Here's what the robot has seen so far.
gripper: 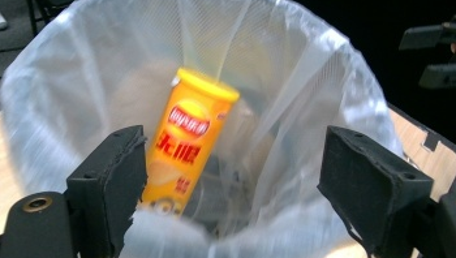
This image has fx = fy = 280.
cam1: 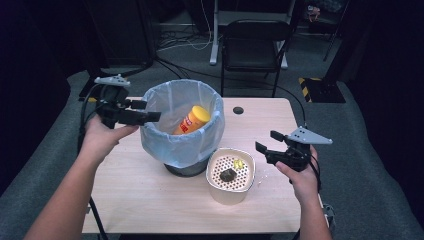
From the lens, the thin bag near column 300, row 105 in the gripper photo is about 26cm away.
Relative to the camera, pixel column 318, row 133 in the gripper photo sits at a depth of 24cm.
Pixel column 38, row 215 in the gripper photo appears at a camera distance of 6cm.
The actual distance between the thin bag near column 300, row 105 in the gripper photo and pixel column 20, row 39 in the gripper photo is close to 169cm.
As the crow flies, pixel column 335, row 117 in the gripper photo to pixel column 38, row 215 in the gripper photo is 21cm.
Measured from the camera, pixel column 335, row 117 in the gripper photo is 23cm away.
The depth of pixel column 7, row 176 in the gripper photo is 38cm.
